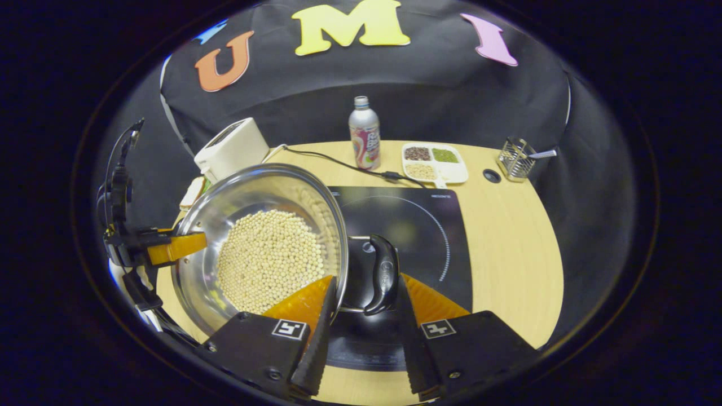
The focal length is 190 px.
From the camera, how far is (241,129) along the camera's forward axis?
408 mm

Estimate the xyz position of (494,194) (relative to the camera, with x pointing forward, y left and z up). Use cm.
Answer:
(34.5, -31.8, 3.5)

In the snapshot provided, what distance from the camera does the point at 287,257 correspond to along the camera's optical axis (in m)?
0.206

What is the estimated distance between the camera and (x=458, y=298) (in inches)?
7.75

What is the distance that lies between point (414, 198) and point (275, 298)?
0.923 ft

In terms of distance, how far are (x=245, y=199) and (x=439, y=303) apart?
0.276 m

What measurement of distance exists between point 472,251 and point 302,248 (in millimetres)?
283

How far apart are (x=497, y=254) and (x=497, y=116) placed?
0.555 meters

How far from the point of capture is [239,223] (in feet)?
0.780

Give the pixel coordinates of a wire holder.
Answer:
(515, 158)

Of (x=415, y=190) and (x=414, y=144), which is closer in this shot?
(x=415, y=190)

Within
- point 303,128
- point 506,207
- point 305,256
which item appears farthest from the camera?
point 303,128

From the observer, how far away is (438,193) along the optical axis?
316mm

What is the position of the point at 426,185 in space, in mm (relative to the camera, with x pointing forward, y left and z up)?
(389, -148, 56)

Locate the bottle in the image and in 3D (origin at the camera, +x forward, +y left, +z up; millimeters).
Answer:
(364, 133), at (357, -7, 178)

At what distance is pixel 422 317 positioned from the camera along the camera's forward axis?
0.249 feet

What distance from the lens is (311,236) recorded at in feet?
0.713

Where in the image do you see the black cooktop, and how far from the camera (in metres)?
[417,225], 0.282 metres

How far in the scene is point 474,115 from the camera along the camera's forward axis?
468mm
